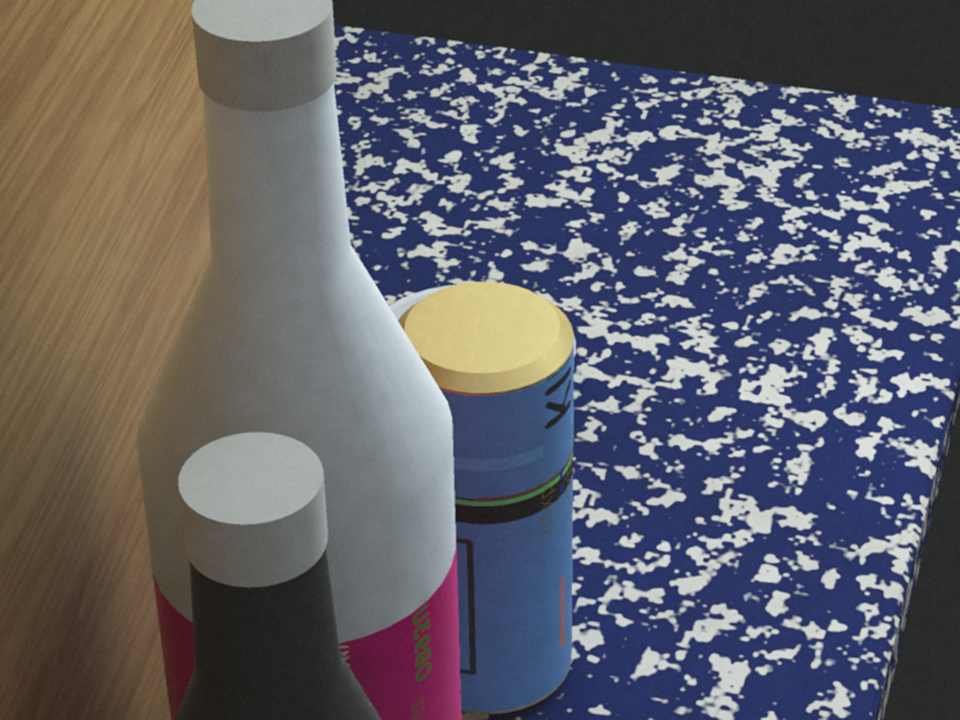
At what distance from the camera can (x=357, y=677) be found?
23.80 inches

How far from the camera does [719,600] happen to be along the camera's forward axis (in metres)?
0.828

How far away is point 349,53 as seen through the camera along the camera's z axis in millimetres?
1122

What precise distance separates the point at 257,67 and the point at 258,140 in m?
0.018

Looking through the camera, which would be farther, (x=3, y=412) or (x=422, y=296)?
(x=422, y=296)

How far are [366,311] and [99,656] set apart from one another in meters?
0.142

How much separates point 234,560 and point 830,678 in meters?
0.333

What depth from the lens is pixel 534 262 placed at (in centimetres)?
98.7

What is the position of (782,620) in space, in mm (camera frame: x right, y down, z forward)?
(99, 85, 820)

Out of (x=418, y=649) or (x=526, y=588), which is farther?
(x=526, y=588)

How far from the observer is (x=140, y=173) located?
653 millimetres

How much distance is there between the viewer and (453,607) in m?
0.627

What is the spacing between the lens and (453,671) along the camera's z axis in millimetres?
638

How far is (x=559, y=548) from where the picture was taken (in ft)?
2.482

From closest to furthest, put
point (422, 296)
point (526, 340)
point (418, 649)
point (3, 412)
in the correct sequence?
point (3, 412) → point (418, 649) → point (526, 340) → point (422, 296)

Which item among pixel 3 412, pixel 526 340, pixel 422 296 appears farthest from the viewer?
pixel 422 296

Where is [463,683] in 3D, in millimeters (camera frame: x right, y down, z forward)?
(-5, 100, 775)

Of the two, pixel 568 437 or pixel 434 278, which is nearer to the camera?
pixel 568 437

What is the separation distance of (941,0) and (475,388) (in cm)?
178.7

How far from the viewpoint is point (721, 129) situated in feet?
3.493

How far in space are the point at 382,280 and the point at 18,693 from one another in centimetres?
40.7

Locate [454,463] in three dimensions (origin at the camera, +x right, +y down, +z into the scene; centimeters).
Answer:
(-0.7, 3.0, 72.3)

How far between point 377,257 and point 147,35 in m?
0.350
